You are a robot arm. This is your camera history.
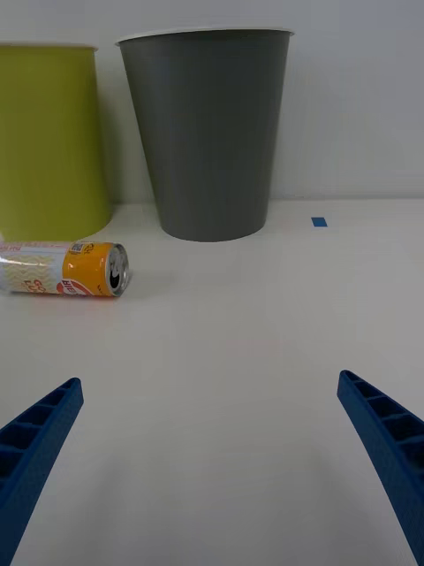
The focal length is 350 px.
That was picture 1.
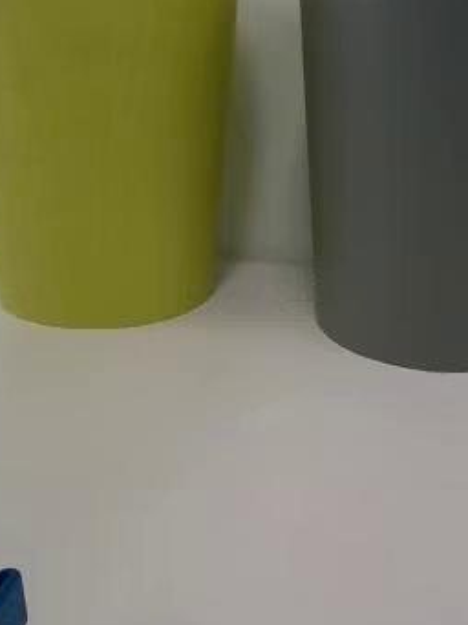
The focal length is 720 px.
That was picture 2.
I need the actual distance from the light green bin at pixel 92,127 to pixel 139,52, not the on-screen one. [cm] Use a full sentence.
The light green bin at pixel 92,127 and pixel 139,52 sit about 5.0 centimeters from each other.

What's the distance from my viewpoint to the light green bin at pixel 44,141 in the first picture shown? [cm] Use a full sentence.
The camera sees the light green bin at pixel 44,141 in the first picture shown at a depth of 40.4 centimeters.

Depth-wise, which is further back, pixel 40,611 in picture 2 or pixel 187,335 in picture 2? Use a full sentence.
Of pixel 40,611 in picture 2 and pixel 187,335 in picture 2, the more remote from the camera is pixel 187,335 in picture 2.

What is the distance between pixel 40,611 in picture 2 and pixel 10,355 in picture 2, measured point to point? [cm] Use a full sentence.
Pixel 40,611 in picture 2 and pixel 10,355 in picture 2 sit about 22.1 centimeters from each other.

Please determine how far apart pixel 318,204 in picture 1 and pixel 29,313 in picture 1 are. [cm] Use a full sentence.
The vector from pixel 318,204 in picture 1 to pixel 29,313 in picture 1 has a length of 45.3 centimeters.

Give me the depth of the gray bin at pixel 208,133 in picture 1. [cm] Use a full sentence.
The z-distance from the camera to the gray bin at pixel 208,133 in picture 1 is 38.2 centimeters.

